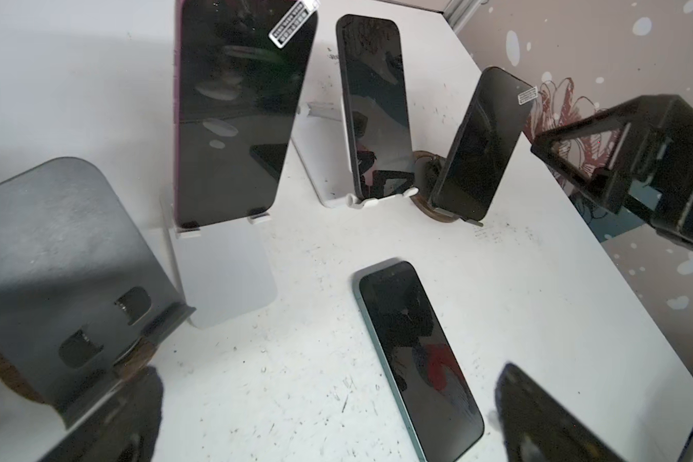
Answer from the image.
Give me the side offset to the empty grey phone stand at (40, 256), measured from the fingertips. [centimetres] Roughly is fine. Count right as positive.
-13
How far away does the empty grey phone stand at (40, 256) sit from the point where this was shot? [centimetres] Roughly is fine.
15
